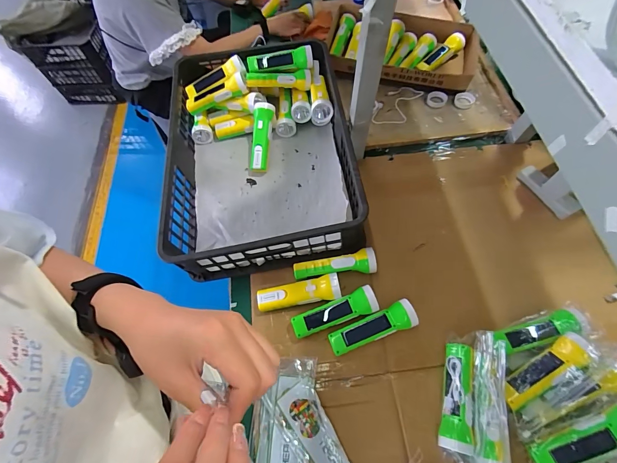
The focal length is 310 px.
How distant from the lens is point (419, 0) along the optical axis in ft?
3.559

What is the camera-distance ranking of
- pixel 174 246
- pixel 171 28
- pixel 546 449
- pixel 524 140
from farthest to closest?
pixel 171 28 → pixel 524 140 → pixel 174 246 → pixel 546 449

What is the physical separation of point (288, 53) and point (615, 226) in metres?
0.826

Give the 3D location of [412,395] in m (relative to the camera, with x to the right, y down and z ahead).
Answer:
(0.189, 0.299, 0.571)

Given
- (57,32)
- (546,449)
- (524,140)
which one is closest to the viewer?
(546,449)

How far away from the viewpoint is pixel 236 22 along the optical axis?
117.6 centimetres

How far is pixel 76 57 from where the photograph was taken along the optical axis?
72.86 inches

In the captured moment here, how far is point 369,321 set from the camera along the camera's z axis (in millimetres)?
594

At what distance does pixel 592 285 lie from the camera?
65.1 cm

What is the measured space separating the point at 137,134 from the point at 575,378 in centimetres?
225.1

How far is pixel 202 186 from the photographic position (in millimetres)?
803

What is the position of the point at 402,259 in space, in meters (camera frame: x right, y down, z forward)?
(0.206, 0.061, 0.690)

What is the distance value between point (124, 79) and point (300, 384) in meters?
1.224

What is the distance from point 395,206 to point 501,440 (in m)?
0.476

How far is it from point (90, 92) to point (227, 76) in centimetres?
177.6

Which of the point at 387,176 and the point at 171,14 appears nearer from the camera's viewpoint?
the point at 387,176

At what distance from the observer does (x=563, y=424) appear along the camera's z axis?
19.52 inches

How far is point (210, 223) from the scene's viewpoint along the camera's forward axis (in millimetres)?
746

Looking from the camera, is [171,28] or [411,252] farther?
[171,28]

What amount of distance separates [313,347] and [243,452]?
439 mm

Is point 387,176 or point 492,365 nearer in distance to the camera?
point 492,365

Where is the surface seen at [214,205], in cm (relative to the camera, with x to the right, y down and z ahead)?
(-23.0, -6.5, 76.9)

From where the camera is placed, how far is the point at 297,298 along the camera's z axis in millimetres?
618
